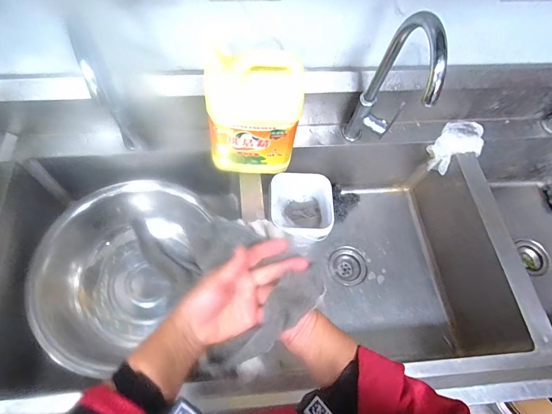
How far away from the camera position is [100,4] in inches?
22.85

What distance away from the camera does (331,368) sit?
398 mm

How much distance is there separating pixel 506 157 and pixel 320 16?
79.7cm

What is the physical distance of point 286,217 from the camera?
101.1cm

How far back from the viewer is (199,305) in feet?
1.26

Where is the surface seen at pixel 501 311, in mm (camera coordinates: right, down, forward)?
(512, 239, 789)

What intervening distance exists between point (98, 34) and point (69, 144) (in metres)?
0.31

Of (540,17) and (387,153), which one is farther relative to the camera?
(387,153)

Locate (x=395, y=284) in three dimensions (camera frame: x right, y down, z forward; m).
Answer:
(0.350, 0.228, 0.998)

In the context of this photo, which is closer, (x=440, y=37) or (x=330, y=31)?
(x=440, y=37)

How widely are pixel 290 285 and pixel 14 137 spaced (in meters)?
0.83

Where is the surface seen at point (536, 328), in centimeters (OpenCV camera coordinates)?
(53.8, 25.3, 72.0)

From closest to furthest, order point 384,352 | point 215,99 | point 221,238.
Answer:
point 221,238 → point 215,99 → point 384,352

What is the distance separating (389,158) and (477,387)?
2.032ft

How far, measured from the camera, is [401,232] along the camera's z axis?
1.07m

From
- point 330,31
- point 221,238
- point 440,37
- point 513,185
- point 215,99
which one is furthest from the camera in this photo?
point 513,185

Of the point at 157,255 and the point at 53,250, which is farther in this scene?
the point at 157,255

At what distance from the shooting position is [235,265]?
1.284ft

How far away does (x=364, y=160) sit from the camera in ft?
3.36

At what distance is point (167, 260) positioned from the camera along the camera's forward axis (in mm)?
941

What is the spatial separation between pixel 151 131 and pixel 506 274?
900 millimetres

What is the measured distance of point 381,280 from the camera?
3.280 ft

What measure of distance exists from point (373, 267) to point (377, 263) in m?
0.02
